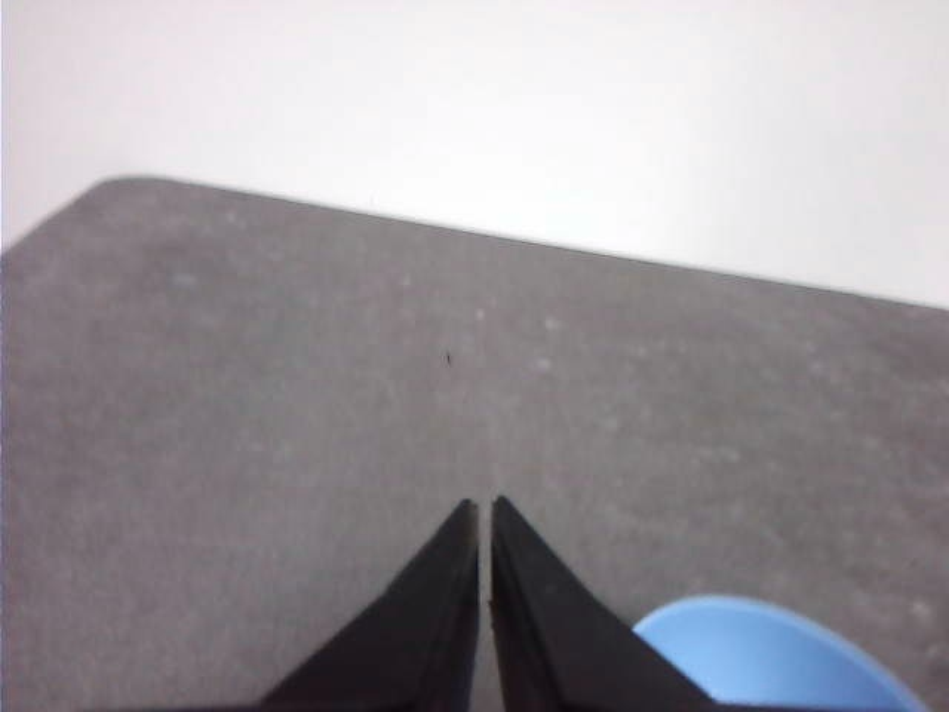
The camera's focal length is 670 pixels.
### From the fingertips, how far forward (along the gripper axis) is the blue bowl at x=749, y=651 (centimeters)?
12.0

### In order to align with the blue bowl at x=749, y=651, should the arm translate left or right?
right

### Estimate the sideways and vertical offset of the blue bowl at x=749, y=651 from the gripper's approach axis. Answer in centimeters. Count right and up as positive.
(11.1, -14.7)

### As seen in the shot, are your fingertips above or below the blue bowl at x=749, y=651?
above

